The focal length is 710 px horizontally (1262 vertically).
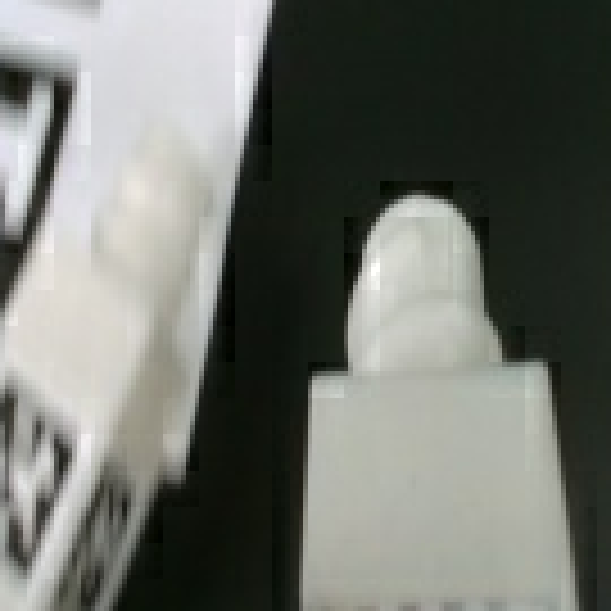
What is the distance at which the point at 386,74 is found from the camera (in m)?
0.20

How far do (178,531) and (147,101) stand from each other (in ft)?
0.23

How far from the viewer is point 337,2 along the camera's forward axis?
0.21m

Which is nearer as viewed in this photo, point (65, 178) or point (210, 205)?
point (210, 205)

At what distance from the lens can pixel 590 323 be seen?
0.18 metres

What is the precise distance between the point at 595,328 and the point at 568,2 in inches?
2.25

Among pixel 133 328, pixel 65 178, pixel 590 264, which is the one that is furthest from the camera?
pixel 65 178

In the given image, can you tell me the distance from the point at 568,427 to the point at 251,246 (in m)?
0.09

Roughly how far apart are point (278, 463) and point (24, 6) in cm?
11.1

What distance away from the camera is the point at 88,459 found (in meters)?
0.16

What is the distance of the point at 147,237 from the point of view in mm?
175

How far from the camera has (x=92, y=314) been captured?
0.17 metres

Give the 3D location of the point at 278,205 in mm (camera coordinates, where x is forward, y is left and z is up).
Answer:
(198, 7, 15)

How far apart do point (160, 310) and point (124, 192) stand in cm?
1.8

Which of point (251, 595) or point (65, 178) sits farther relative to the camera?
point (65, 178)

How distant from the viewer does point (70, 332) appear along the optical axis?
0.539 ft

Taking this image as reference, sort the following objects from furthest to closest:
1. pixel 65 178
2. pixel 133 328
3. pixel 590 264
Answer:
pixel 65 178
pixel 590 264
pixel 133 328

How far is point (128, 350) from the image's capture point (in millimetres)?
162

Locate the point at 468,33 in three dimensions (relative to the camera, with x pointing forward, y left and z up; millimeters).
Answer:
(203, -47, 44)

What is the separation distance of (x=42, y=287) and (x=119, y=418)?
25 mm

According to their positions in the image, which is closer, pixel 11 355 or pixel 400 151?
pixel 11 355

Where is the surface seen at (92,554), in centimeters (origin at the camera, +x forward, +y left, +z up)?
(16.7, 4.7, -3.1)

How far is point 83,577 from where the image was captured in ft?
0.55
